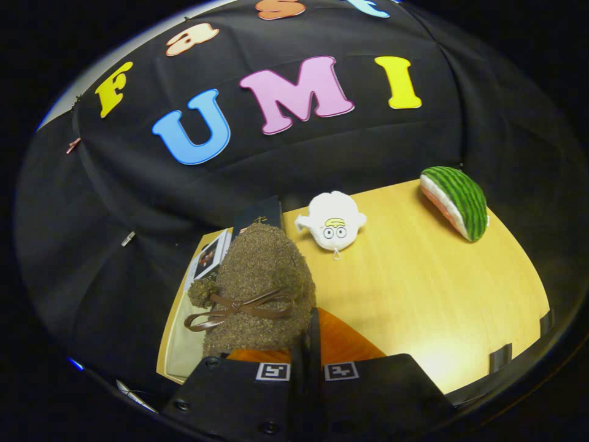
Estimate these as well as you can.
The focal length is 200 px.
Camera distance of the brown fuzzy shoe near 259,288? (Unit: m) 0.130 meters
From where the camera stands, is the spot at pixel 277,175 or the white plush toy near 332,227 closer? the white plush toy near 332,227
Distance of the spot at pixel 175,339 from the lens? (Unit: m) 0.318 meters
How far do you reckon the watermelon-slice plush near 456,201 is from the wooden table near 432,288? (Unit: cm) 25.8 centimeters
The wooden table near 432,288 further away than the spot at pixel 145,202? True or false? false
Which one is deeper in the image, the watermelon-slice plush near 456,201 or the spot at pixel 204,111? the spot at pixel 204,111
